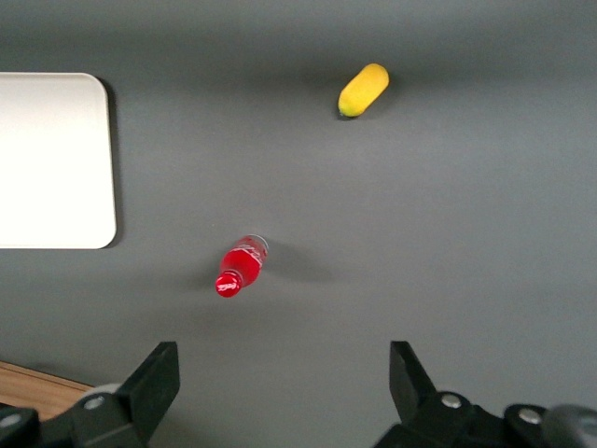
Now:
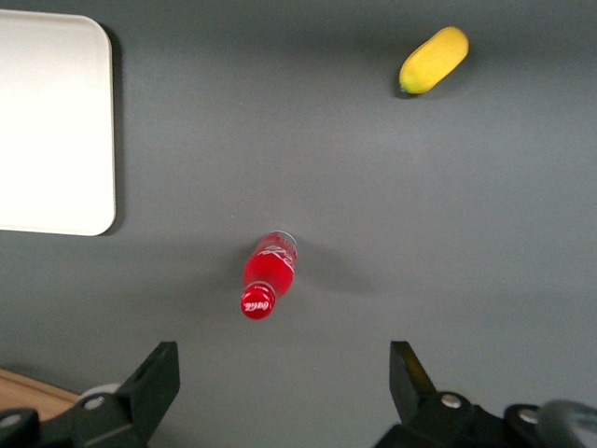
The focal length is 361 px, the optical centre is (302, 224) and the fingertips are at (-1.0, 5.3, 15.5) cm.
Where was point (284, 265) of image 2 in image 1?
[252, 258]
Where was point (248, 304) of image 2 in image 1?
[221, 286]
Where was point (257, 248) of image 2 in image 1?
[232, 248]
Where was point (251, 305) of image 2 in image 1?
[223, 286]
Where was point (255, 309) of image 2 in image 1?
[226, 289]
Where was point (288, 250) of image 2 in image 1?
[257, 248]
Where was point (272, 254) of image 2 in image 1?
[242, 250]
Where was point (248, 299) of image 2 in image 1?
[220, 282]
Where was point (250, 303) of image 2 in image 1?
[222, 285]
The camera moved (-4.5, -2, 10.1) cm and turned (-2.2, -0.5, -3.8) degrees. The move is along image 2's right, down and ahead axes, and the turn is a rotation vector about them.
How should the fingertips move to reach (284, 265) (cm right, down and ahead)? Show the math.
Same point in image 1: (252, 258)
Lens distortion: small
With the camera's turn undone = (252, 258) rotated by (2.2, 0.5, 3.8) degrees = (254, 241)
Parallax in x = 254 − 284 = -30 px
Pixels from centre = 254 − 302 = -48 px
Depth = (focal length × move right − pixels from centre × move ahead) / parallax = (361 × (-4.5) − (-48) × 10.1) / (-30) = (-1624.5 − (-484.8)) / (-30) = -1139.7 / (-30) = 38.0 cm
Right of the camera = (x − centre x) × depth / focal length = (284 − 302) × 38.0 / 361 = -1.9 cm
Down from the camera = (y − centre y) × depth / focal length = (265 − 224) × 38.0 / 361 = 4.3 cm
From the fingertips = (right, down, depth) − fingertips = (-1.9, 4.3, 38.0) − (-1.0, 5.3, 15.5) = (-0.9, -1.0, 22.5) cm
If I closed now, would that point be between the fingertips? no
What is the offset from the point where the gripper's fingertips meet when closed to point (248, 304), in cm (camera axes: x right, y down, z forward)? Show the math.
Same point in image 1: (221, 286)
Lens distortion: small
With the camera's turn undone = (221, 286) rotated by (2.2, 0.5, 3.8) degrees = (221, 266)
Parallax in y = 266 − 304 = -38 px
Pixels from centre = 266 − 224 = 42 px
Depth = (focal length × move down − pixels from centre × move ahead) / parallax = (361 × (-2) − 42 × 10.1) / (-38) = (-722 − 424.2) / (-38) = -1146.2 / (-38) = 30.2 cm
Right of the camera = (x − centre x) × depth / focal length = (248 − 302) × 30.2 / 361 = -4.5 cm
Down from the camera = (y − centre y) × depth / focal length = (304 − 224) × 30.2 / 361 = 6.7 cm
From the fingertips = (right, down, depth) − fingertips = (-4.5, 6.7, 30.2) − (-1.0, 5.3, 15.5) = (-3.5, 1.4, 14.7) cm
If I closed now, would that point be between the fingertips? no
